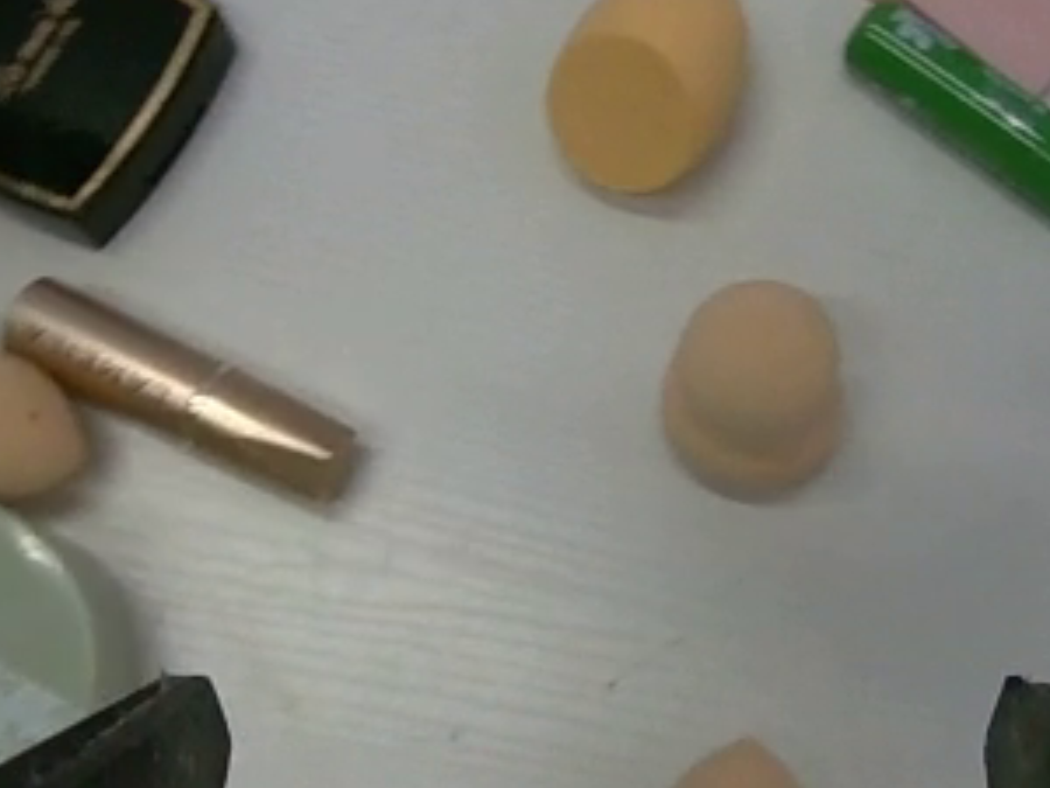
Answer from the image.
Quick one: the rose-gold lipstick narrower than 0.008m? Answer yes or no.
no
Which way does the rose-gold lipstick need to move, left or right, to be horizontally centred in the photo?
right
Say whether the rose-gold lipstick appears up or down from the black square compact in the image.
down
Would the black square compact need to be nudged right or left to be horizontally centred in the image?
right
